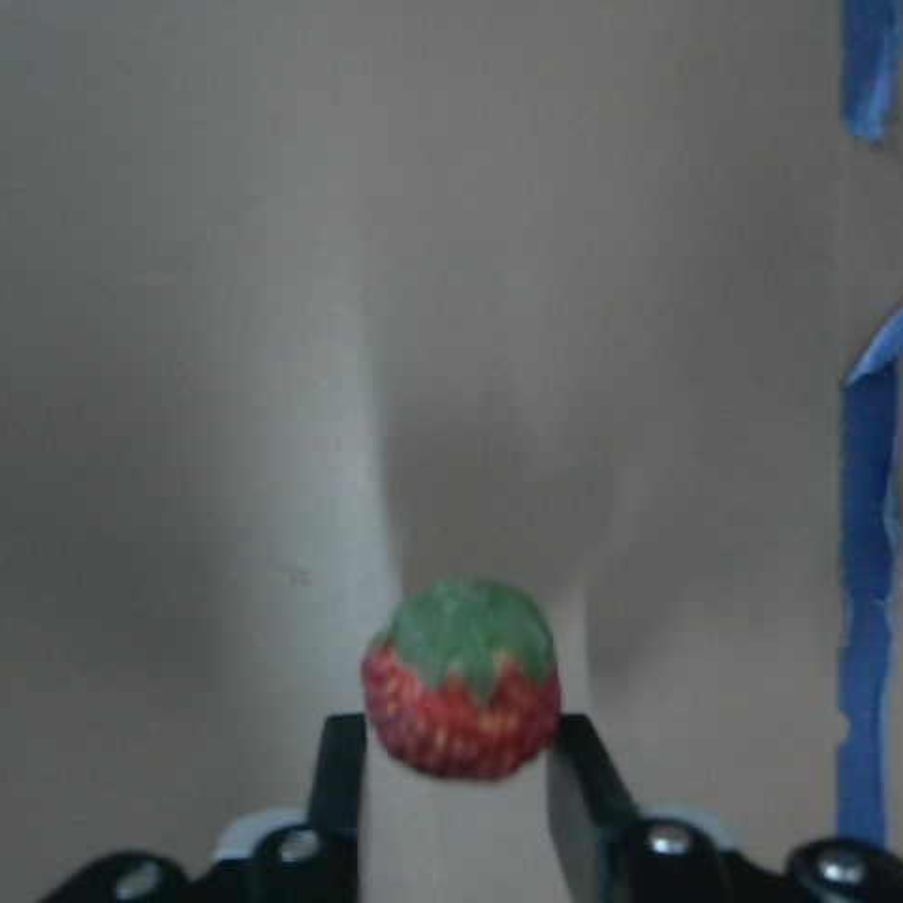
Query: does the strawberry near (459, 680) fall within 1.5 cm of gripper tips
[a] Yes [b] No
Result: [b]
